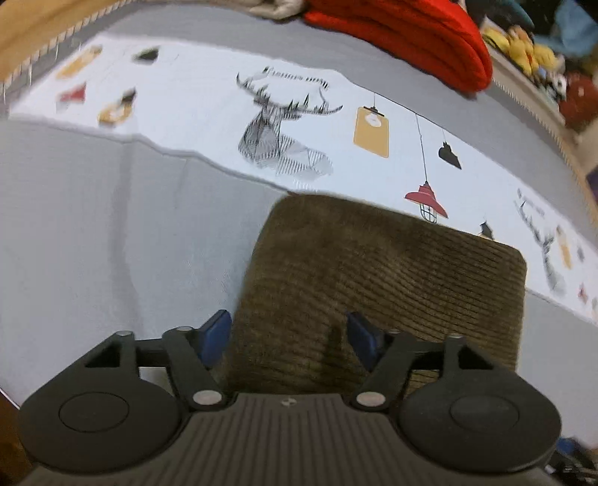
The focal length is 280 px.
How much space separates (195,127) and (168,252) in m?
0.184

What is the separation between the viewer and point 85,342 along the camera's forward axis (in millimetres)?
213

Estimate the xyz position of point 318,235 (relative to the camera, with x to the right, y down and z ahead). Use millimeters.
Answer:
(19, -10, 188)

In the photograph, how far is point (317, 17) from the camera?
564mm

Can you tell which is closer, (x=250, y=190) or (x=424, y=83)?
(x=250, y=190)

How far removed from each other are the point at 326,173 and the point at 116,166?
0.897 feet

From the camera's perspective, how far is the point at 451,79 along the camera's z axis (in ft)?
1.990

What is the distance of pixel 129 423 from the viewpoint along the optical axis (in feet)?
0.156

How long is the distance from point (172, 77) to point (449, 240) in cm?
47.4

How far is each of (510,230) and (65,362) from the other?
71.5 centimetres

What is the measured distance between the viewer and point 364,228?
19.9 centimetres

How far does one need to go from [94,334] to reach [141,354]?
0.213 metres

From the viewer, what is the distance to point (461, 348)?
0.081 meters

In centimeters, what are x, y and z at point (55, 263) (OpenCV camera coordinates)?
(-26.8, 1.5, 23.3)

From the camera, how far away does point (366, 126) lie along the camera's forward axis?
0.420m

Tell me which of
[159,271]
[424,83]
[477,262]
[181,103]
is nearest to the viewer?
[477,262]

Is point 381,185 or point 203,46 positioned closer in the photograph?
point 381,185

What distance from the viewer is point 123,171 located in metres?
0.290

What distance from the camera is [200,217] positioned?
0.285 m

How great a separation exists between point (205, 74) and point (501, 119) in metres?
0.928

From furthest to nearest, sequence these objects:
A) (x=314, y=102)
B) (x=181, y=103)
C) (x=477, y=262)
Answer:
1. (x=314, y=102)
2. (x=181, y=103)
3. (x=477, y=262)

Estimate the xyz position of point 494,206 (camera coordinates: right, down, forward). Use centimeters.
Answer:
(39.8, -8.5, 43.3)
